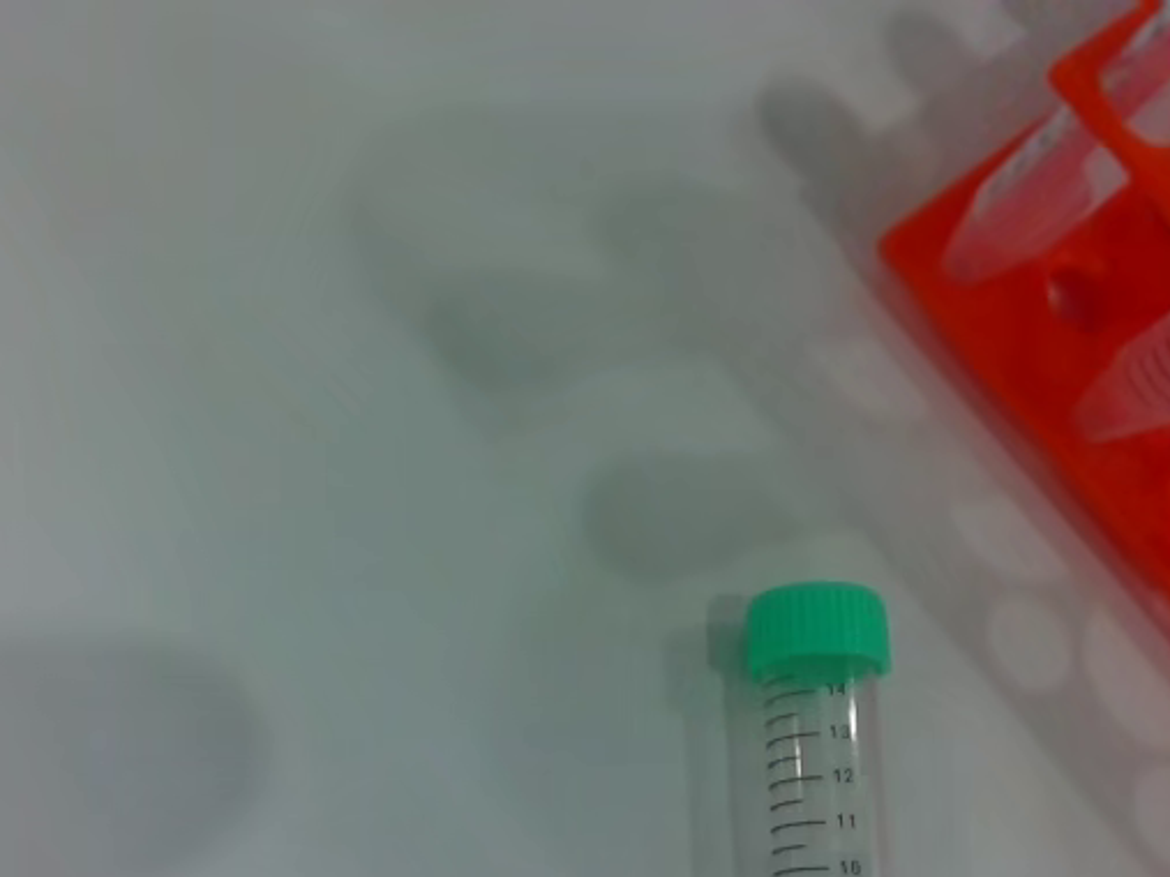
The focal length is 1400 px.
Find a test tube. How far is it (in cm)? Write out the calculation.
Location: (804, 760)
Opposite edges: (738, 845), (881, 844)
Span in pixels = sqrt((881 - 738)^2 + (845 - 844)^2) = 143 px
Actual span: about 1.8 cm
Depth = focal length * actual span / span in pixels = 1400 * 1.8 / 143 = 17.6 cm
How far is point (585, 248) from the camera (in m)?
0.212
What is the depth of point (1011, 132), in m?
0.254
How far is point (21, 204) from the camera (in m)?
0.182
